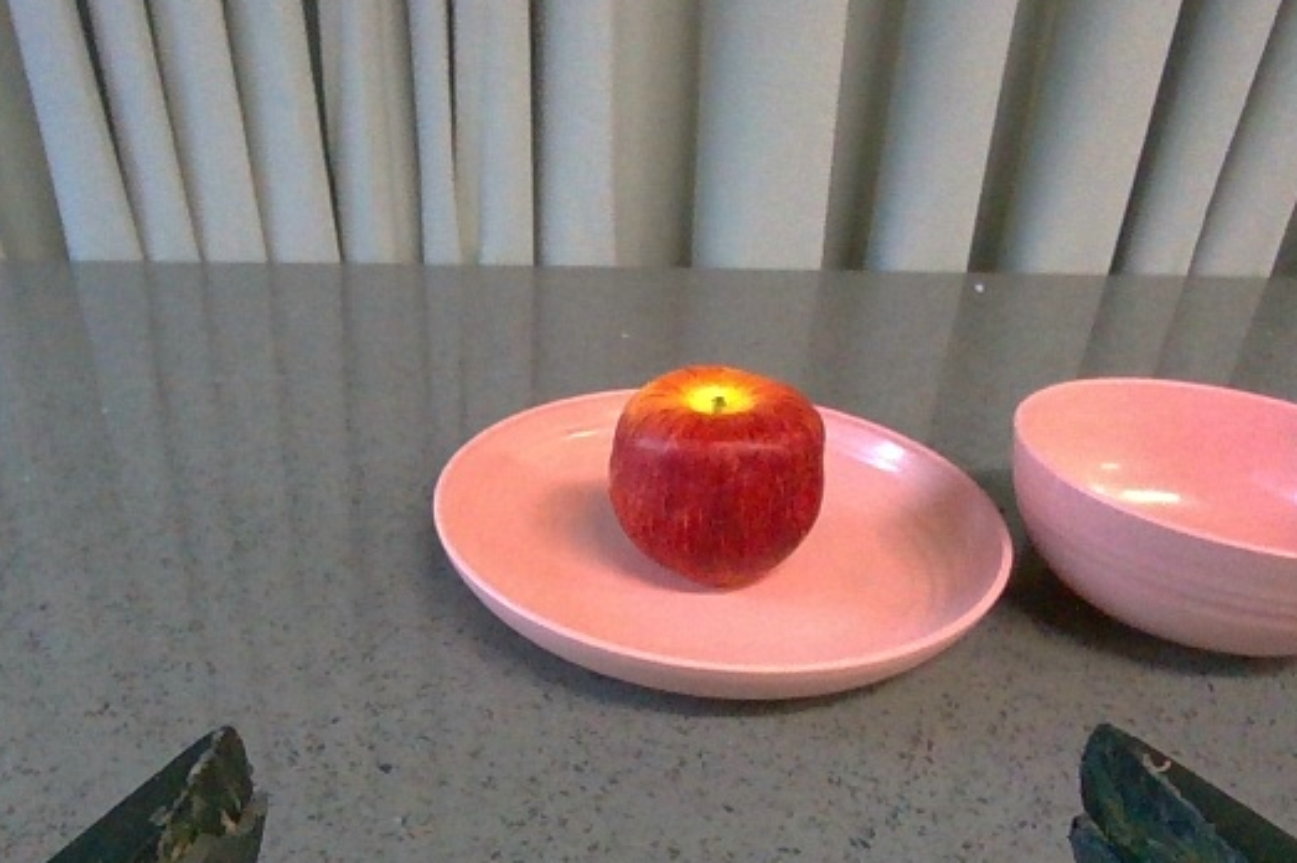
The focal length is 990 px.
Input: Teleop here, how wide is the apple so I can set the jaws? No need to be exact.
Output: 0.07 m
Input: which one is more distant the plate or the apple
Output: The plate
